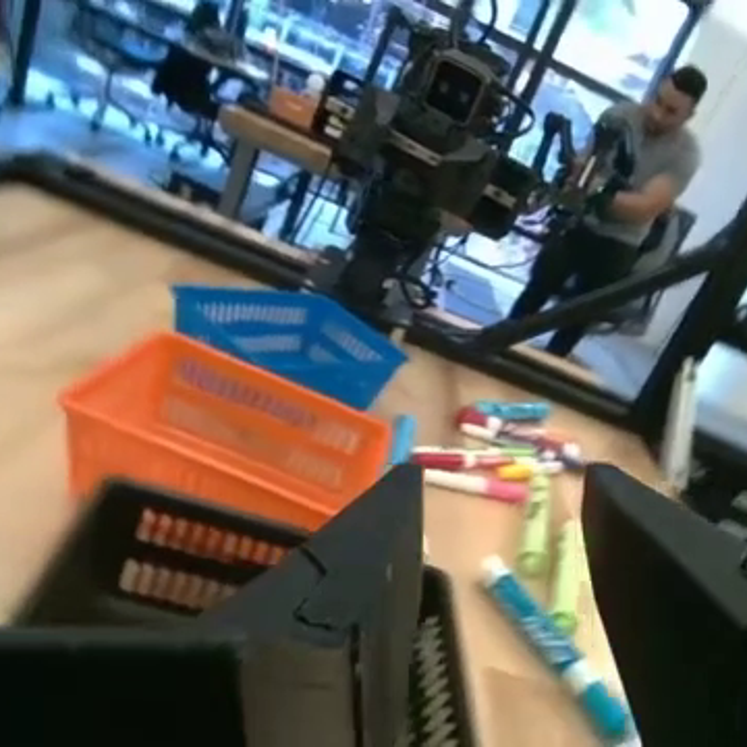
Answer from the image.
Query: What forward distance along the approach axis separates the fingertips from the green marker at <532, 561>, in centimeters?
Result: 27.3 centimeters
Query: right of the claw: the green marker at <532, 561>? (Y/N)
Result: Y
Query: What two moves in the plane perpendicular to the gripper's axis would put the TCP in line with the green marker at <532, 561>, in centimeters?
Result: right 4.4 centimeters; down 20.3 centimeters
